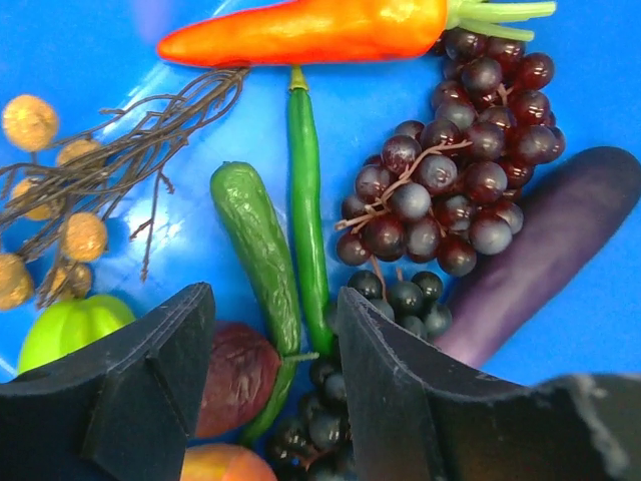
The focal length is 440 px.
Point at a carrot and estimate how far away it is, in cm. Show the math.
Pixel: (300, 32)
Endpoints: (166, 37), (496, 24)
Size in pixels = sqrt((496 - 166)^2 + (37 - 24)^2) = 330 px
True size: about 16.6 cm
Depth = focal length * true size / size in pixels = 440 * 16.6 / 330 = 22.1 cm
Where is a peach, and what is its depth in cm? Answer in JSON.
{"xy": [214, 461], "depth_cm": 20.3}
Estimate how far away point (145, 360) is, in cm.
8.3
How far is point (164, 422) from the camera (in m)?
0.09
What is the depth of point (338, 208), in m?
0.25
